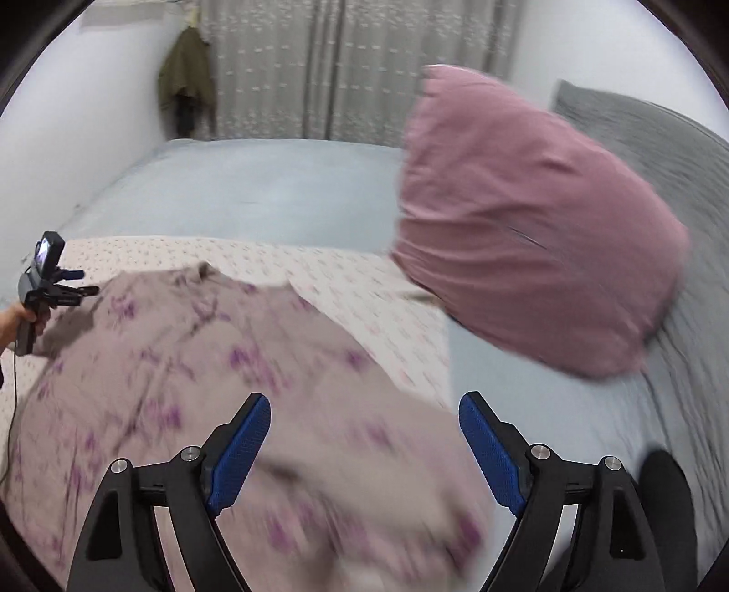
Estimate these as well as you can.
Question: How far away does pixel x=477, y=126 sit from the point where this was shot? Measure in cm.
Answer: ~27.5 centimeters

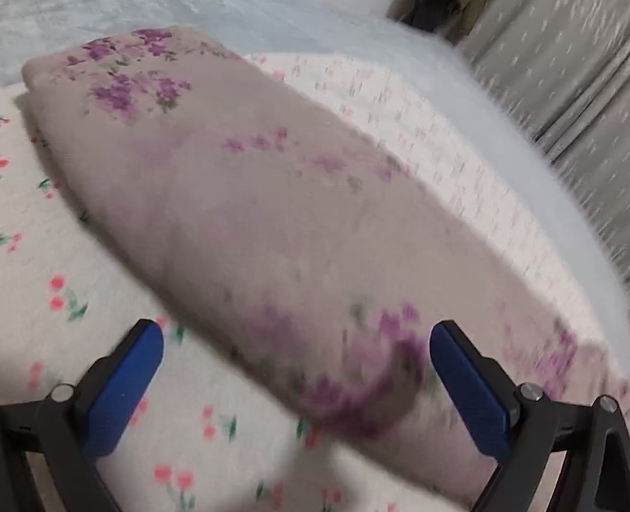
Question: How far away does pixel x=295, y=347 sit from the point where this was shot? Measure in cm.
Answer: ~10.3 centimeters

